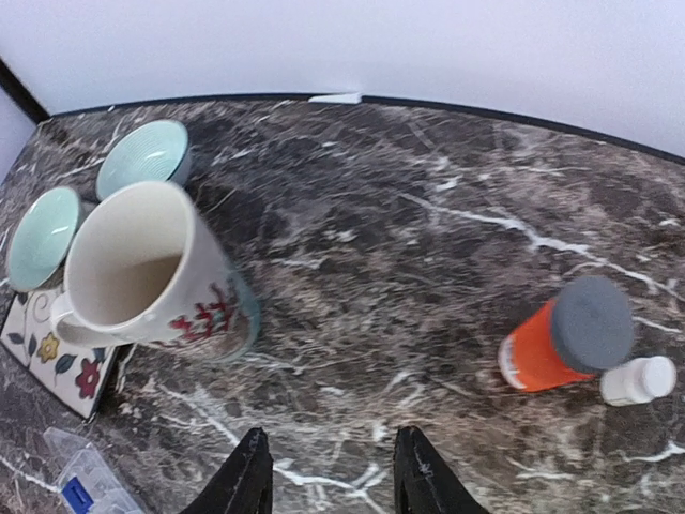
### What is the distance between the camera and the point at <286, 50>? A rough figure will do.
Its depth is about 15 inches.

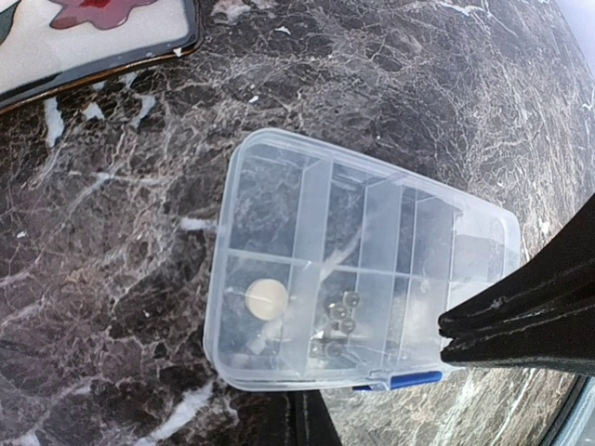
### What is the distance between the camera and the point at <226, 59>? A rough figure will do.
Its depth is about 4 inches.

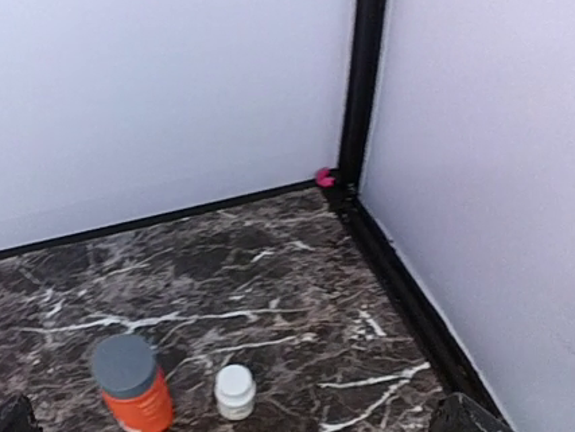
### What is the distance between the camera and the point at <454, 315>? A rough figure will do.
Its depth is about 21 inches.

